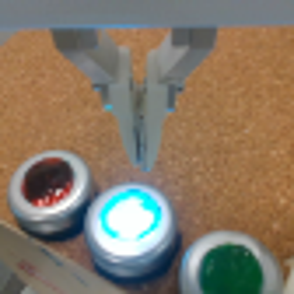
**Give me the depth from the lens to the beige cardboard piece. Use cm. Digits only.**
41.0

